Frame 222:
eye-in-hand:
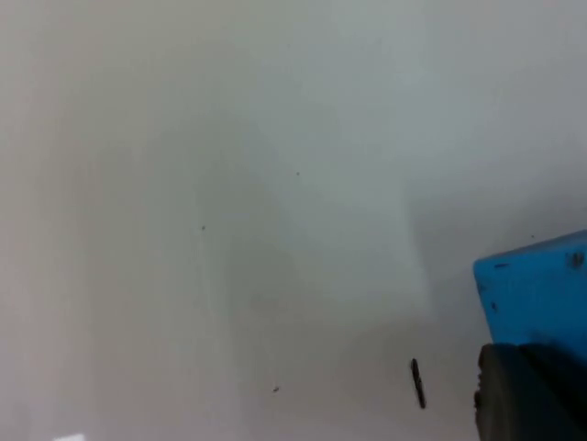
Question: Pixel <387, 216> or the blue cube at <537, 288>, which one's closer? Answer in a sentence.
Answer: For the blue cube at <537, 288> versus pixel <387, 216>, closer to the camera is the blue cube at <537, 288>.

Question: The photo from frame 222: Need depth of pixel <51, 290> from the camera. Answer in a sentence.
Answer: Relative to the camera, pixel <51, 290> sits at a depth of 0.139 m.

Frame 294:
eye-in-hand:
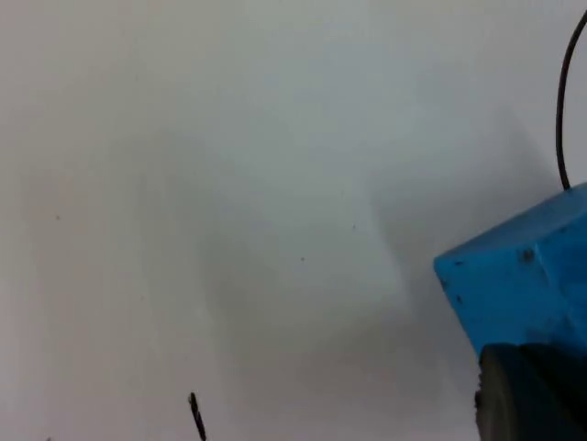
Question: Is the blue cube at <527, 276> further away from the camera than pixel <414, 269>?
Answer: No.

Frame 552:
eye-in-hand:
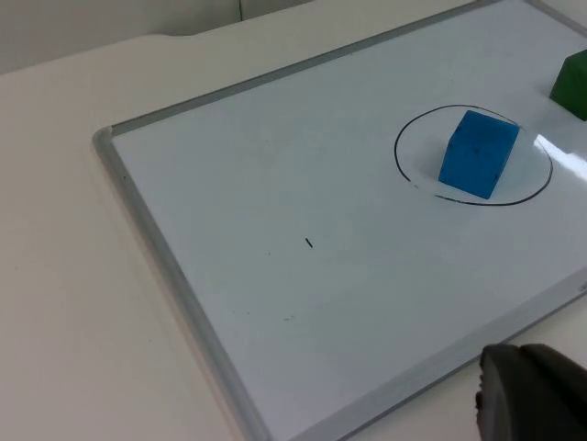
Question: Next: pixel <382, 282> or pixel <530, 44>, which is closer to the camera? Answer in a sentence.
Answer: Out of pixel <382, 282> and pixel <530, 44>, closest to the camera is pixel <382, 282>.

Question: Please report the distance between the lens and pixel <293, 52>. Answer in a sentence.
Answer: The camera sees pixel <293, 52> at a depth of 0.673 m.

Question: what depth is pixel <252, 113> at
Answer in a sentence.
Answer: The camera sees pixel <252, 113> at a depth of 0.597 m.

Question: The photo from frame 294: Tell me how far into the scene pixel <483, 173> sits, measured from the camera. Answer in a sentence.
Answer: In camera coordinates, pixel <483, 173> has a depth of 0.162 m.

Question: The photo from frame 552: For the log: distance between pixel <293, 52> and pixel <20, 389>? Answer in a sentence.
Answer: A string stretched from pixel <293, 52> to pixel <20, 389> would measure 0.464 m.

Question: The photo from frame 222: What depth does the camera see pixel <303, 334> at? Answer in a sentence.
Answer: The camera sees pixel <303, 334> at a depth of 0.142 m.

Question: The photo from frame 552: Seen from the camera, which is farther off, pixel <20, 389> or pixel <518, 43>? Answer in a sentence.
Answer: From the camera's viewpoint, the farther of pixel <20, 389> and pixel <518, 43> is pixel <518, 43>.

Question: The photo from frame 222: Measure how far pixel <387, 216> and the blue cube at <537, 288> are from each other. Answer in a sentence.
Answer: A string stretched from pixel <387, 216> to the blue cube at <537, 288> would measure 0.044 m.

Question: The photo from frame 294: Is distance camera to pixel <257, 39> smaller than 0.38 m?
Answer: Yes.

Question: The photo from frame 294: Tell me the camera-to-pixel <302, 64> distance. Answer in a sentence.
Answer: Pixel <302, 64> sits 0.159 m from the camera.

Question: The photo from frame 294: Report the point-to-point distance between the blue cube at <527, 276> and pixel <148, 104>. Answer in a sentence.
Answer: The straight-line distance between the blue cube at <527, 276> and pixel <148, 104> is 0.104 m.

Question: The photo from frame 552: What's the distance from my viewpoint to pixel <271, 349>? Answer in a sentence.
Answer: Looking through the camera, pixel <271, 349> is about 0.417 m away.

